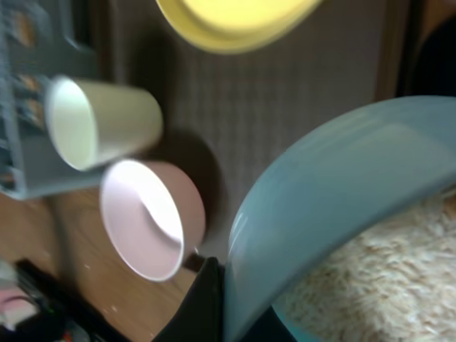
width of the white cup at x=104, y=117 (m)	0.07
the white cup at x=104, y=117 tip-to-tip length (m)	0.11
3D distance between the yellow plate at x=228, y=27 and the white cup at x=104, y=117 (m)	0.13
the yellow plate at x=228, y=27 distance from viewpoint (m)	0.25
